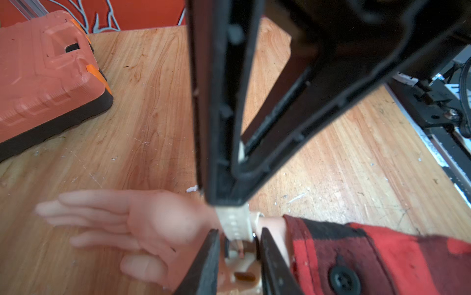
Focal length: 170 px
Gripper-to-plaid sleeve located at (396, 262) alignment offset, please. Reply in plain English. In its own frame, the gripper should go toward the plaid sleeve located at (396, 262) by 10.3 cm right and 2.6 cm down.
